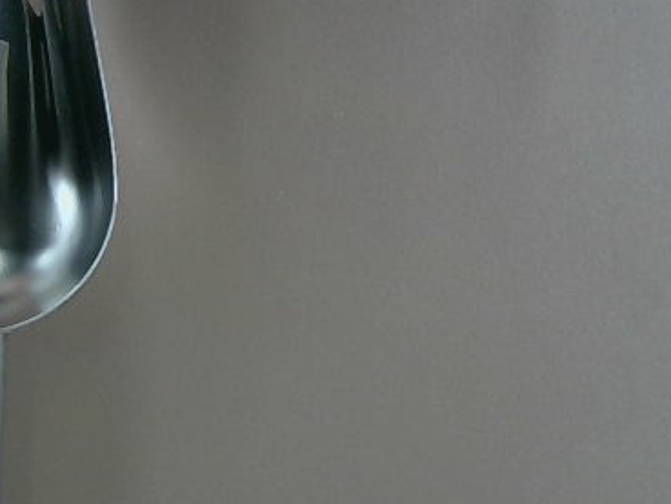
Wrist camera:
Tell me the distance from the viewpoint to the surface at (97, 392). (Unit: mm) Roughly 351 mm from the viewpoint.
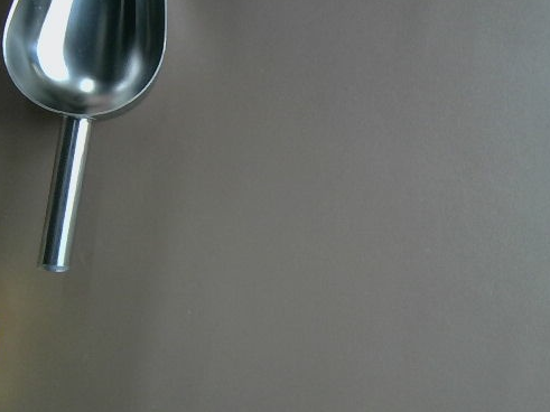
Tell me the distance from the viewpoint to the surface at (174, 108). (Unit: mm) Roughly 362 mm from the viewpoint.
